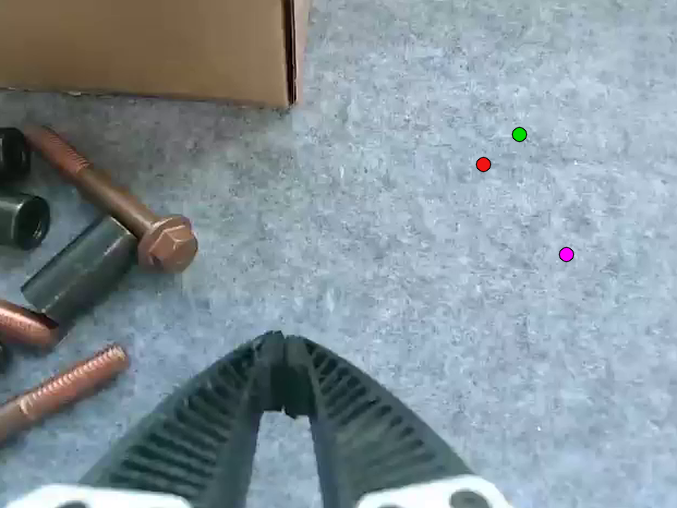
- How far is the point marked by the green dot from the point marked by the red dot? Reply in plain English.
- Looks like 19 mm.
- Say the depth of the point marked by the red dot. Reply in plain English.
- The point marked by the red dot sits about 178 mm away.
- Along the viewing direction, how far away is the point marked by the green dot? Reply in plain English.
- About 182 mm.
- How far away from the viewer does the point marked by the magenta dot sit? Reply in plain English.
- That's 168 mm.
